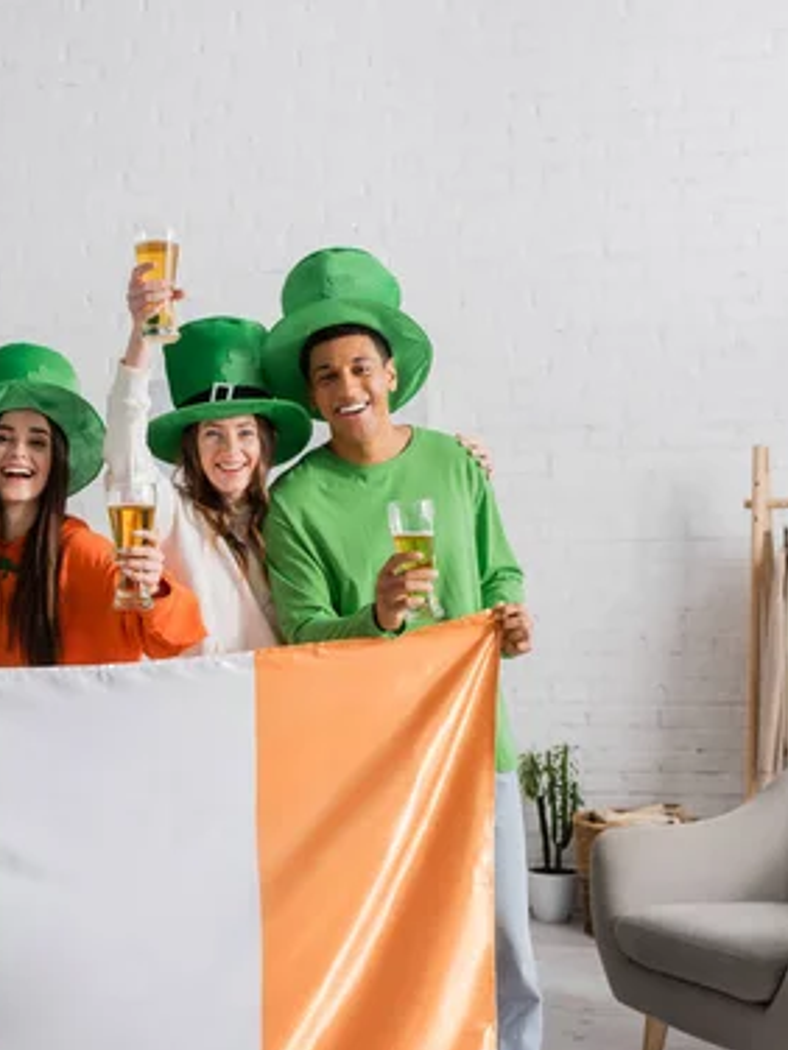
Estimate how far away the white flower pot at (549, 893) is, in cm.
541.0
